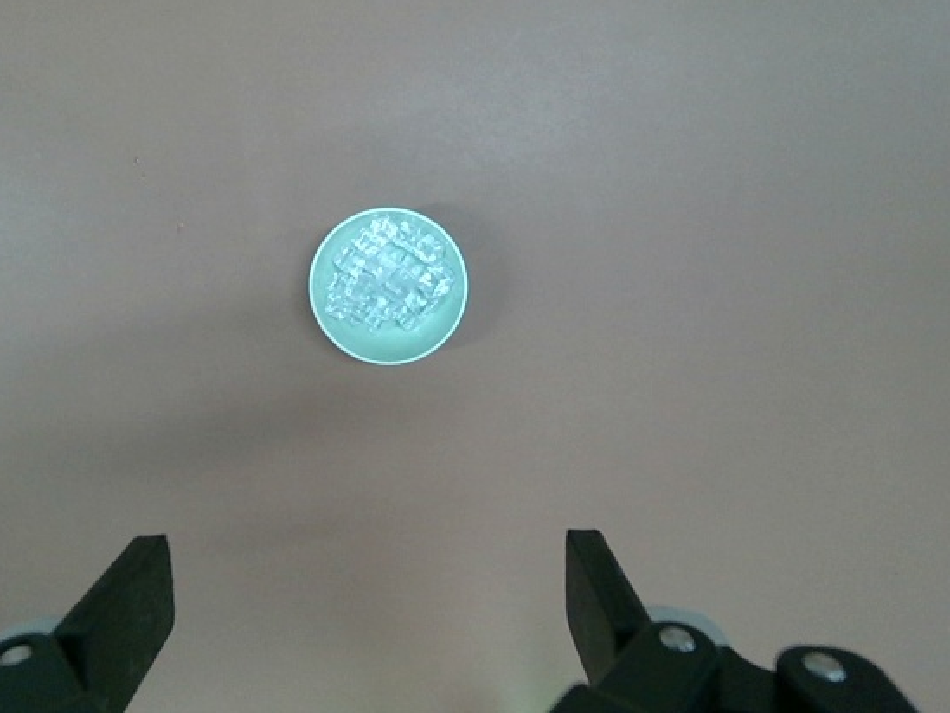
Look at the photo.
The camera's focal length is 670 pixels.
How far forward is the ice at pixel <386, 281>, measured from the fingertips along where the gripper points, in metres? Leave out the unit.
0.433
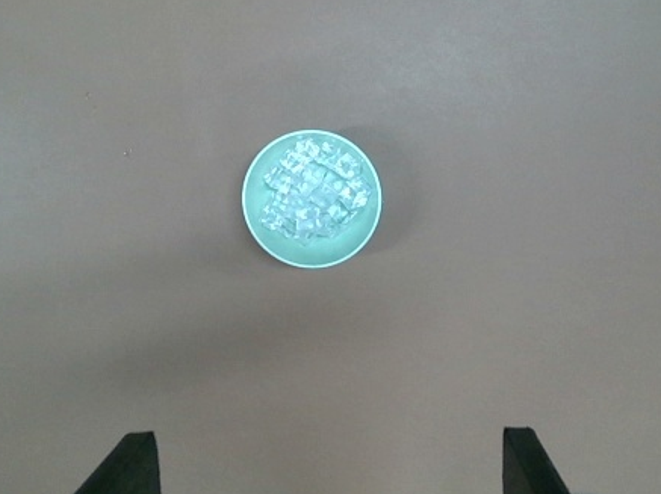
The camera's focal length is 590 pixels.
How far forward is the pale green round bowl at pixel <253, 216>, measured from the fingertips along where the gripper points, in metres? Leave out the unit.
0.419
